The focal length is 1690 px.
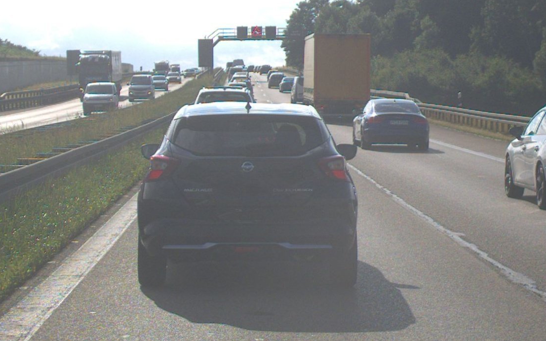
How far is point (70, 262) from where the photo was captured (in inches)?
608

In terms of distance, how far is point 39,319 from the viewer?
11.6 m

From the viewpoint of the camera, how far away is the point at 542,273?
583 inches

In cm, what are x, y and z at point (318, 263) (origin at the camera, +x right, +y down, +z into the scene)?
(35, 71, 1314)

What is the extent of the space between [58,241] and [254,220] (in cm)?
377

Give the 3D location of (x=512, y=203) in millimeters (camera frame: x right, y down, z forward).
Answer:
(3440, 475, 24276)

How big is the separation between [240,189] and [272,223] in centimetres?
37

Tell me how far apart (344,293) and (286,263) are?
0.56 metres

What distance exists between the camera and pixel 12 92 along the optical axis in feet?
244

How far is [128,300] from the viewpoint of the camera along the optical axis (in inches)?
501

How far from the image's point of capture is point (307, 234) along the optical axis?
12.8 metres

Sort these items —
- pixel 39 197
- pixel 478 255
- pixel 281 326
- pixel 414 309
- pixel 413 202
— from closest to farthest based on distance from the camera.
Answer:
pixel 281 326, pixel 414 309, pixel 478 255, pixel 39 197, pixel 413 202

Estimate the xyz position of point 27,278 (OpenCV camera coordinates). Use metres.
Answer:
(-1.93, 0.84, 13.33)

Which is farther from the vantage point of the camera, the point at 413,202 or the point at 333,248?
the point at 413,202

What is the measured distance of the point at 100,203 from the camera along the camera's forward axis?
20.1 m

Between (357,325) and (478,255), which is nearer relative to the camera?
(357,325)

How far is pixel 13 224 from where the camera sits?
606 inches

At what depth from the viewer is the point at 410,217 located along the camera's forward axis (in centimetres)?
2135

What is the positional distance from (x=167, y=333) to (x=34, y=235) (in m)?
4.60

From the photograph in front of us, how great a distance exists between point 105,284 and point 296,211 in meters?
1.94

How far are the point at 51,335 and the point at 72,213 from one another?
7177 millimetres

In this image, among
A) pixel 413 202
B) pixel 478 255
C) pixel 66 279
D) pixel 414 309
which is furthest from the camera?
pixel 413 202

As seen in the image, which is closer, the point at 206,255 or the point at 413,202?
the point at 206,255
